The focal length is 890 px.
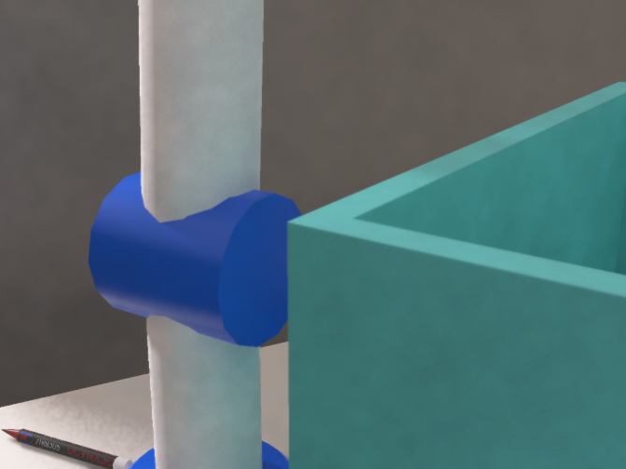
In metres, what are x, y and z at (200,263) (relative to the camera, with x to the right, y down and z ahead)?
(-0.047, 0.012, 0.368)

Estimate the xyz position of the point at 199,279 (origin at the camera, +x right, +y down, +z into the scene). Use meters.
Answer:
(-0.047, 0.019, 0.369)

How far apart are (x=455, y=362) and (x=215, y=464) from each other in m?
0.22

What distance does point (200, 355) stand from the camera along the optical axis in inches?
15.71

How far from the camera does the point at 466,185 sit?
311 mm

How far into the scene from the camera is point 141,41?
0.38m

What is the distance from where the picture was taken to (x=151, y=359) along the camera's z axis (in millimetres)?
416

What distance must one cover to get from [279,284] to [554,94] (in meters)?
0.62

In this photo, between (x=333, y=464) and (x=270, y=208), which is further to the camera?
(x=270, y=208)

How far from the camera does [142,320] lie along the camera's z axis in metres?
0.78

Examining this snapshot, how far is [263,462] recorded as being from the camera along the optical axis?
461 mm

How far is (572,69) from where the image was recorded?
3.092ft

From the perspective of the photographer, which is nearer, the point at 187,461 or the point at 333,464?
the point at 333,464

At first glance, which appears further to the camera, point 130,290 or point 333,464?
point 130,290

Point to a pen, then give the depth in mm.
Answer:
(69,448), 522 mm

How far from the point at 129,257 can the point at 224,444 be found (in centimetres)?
10.1

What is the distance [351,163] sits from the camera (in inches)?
33.14

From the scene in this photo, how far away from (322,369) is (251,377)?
0.17 meters
